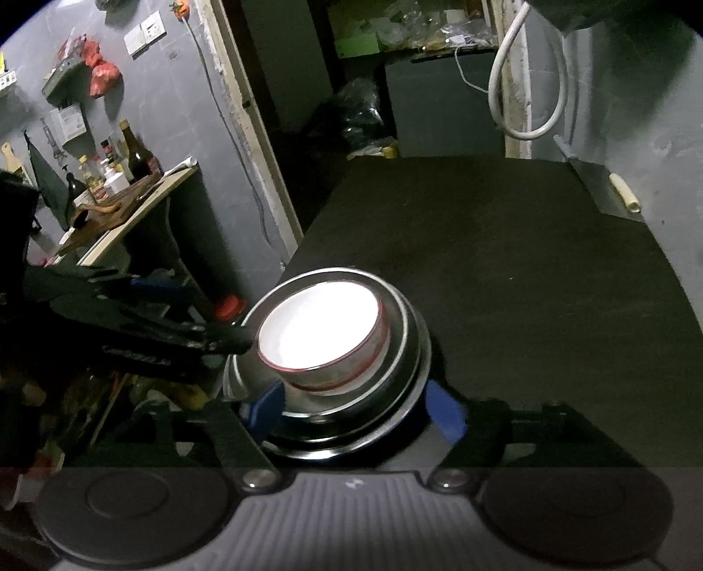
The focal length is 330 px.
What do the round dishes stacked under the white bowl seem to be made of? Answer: They seem to be made of shiny metal, probably stainless steel.
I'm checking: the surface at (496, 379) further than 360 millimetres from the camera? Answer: No.
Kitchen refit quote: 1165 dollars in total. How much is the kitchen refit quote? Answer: 1165 dollars
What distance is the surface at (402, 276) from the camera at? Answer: Approx. 341 millimetres.
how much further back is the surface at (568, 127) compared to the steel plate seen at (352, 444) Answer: Approx. 348 millimetres.
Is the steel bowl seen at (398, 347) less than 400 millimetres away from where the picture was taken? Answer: Yes.
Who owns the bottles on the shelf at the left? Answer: Can't tell from the photo.
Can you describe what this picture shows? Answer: A gripper is positioned around a white bowl with a red rim sitting on stacked metal dishes, on a dark table in a cluttered room with bottles on a shelf to the left.
